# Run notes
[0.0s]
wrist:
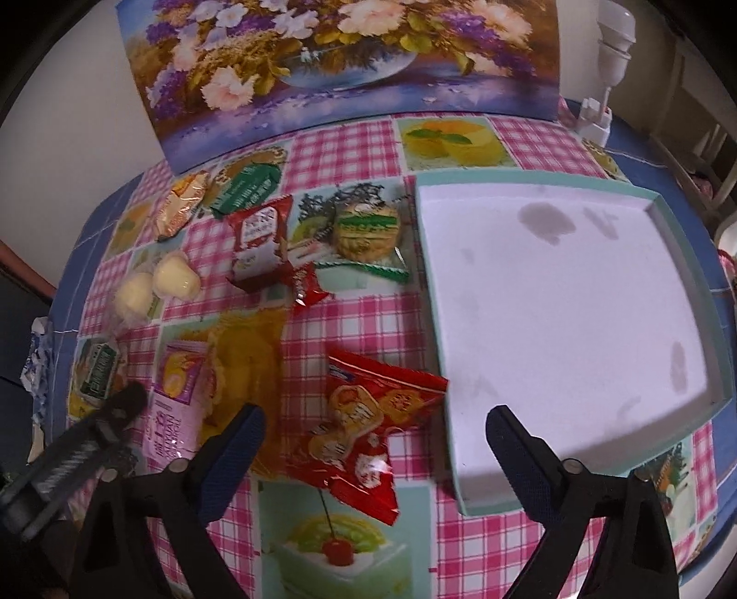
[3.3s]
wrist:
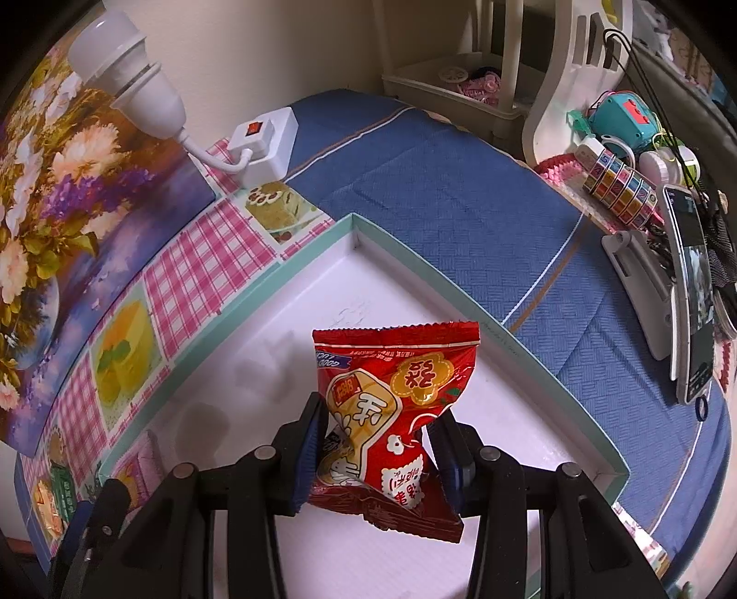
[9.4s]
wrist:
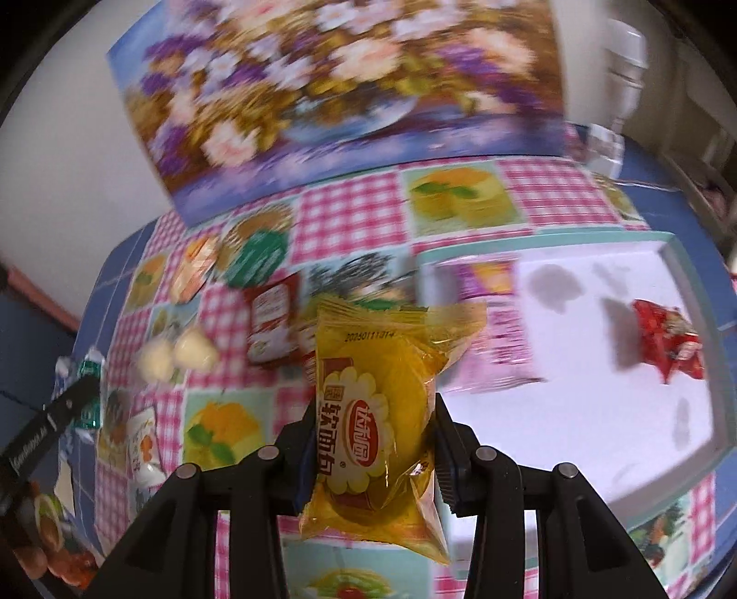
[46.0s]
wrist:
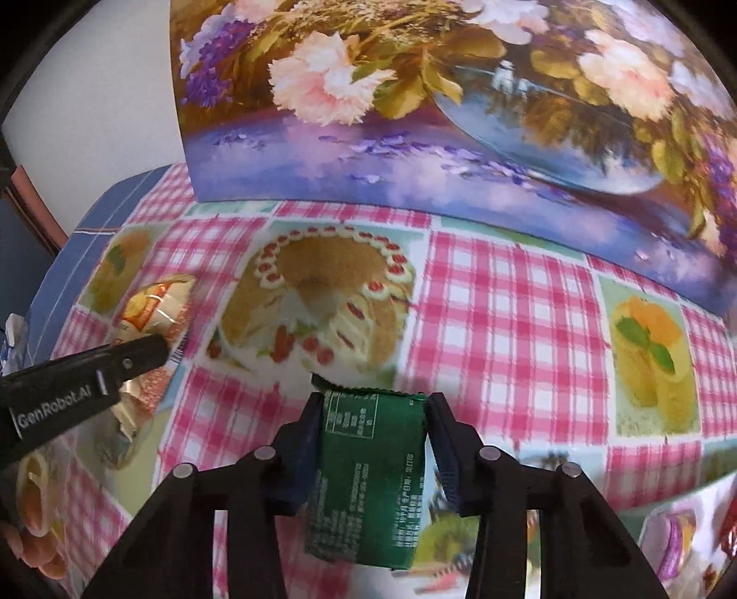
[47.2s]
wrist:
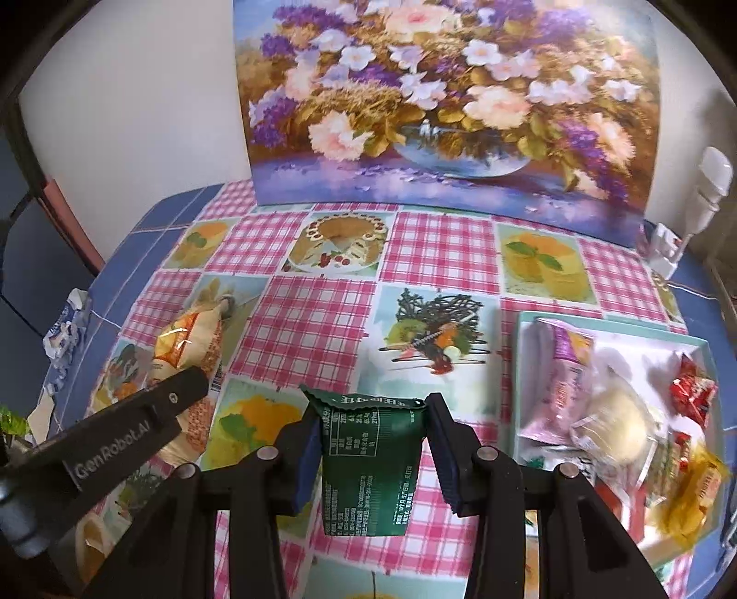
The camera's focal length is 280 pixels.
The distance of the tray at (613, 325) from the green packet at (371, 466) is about 0.252 m.
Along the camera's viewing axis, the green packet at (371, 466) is 0.107 m out.
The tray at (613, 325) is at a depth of 0.197 m.
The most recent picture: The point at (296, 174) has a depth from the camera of 0.359 m.
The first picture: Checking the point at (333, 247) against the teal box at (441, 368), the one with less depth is the teal box at (441, 368).
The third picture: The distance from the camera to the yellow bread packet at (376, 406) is 0.083 m.
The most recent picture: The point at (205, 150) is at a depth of 0.445 m.
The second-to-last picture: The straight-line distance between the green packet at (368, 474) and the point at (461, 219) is 0.172 m.
